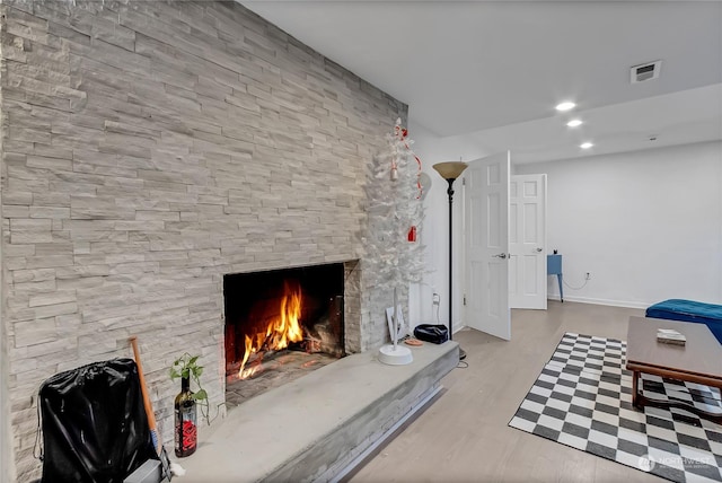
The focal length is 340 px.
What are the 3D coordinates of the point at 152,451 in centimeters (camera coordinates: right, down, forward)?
(-75, 76, 124)

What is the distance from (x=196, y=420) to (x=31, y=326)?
741 millimetres

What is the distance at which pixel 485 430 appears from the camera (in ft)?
6.96

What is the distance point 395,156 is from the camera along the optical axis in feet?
7.59

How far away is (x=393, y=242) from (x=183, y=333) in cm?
139

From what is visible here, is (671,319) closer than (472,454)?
No

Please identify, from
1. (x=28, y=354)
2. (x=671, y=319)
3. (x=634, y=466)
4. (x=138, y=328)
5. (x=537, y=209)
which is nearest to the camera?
(x=28, y=354)

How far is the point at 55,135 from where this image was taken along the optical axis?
1136 mm

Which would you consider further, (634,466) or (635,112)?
(635,112)

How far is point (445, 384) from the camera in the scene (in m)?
2.76

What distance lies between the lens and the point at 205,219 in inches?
60.8

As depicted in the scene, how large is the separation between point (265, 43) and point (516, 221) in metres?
4.83

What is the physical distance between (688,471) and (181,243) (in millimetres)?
2741

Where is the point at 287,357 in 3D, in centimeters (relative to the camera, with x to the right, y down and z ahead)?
(-55, 86, 254)

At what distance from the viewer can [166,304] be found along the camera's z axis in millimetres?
1416

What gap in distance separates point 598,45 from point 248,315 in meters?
2.67

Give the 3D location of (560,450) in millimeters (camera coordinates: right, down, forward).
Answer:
(1120, 1177, 1921)

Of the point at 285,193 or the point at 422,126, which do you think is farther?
the point at 422,126

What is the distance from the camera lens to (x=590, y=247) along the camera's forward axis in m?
5.65

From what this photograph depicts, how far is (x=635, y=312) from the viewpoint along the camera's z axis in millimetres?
5062

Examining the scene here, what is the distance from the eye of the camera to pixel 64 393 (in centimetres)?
105

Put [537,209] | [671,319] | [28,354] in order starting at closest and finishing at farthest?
[28,354], [671,319], [537,209]

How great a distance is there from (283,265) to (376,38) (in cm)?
140
